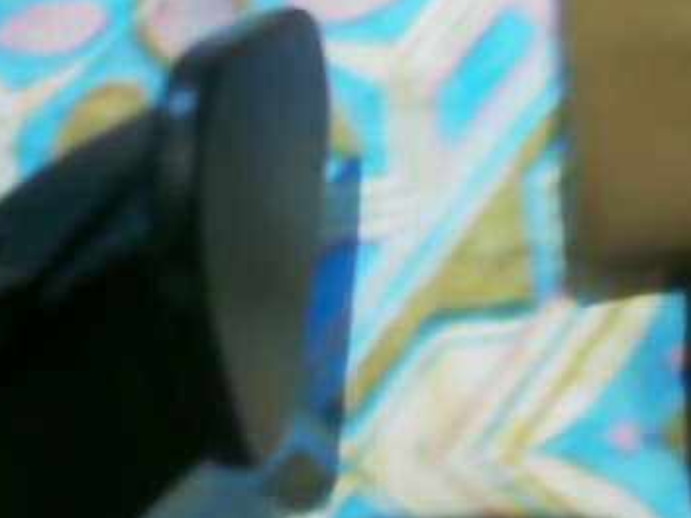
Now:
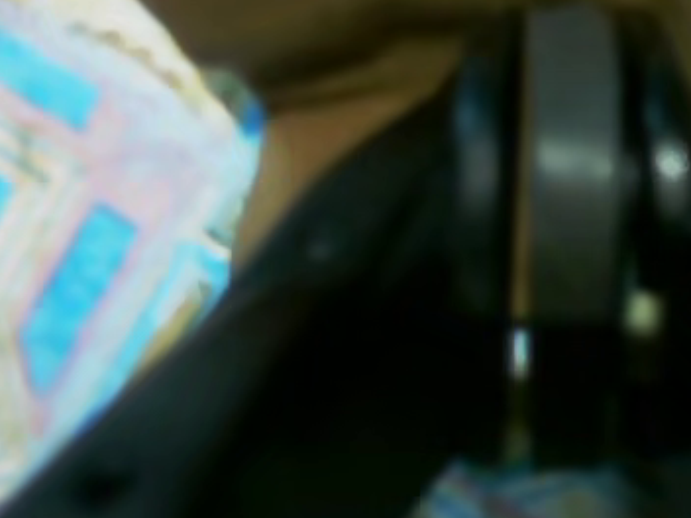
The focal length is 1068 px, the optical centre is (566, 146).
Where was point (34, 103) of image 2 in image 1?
out of view
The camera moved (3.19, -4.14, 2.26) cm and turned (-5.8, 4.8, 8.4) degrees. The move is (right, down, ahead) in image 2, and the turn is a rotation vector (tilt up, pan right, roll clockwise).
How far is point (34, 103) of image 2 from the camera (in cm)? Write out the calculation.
Match in image 1: out of view, so can't triangulate
Depth by eye ≈ 13.1 cm
